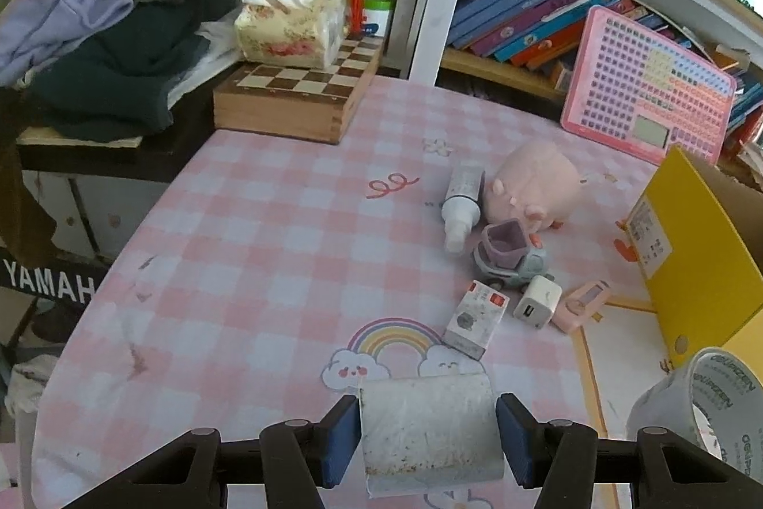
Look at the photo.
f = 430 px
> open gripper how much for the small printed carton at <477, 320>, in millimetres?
I'd put it at 30 mm.
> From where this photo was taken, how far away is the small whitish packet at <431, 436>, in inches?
The camera is 5 in from the small whitish packet at <431, 436>.
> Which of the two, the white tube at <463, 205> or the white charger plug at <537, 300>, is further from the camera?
The white tube is more distant.
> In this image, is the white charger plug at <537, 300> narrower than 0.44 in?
No
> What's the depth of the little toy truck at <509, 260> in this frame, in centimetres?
It's about 32 cm away.
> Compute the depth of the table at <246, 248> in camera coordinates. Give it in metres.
It's roughly 0.31 m from the lens.
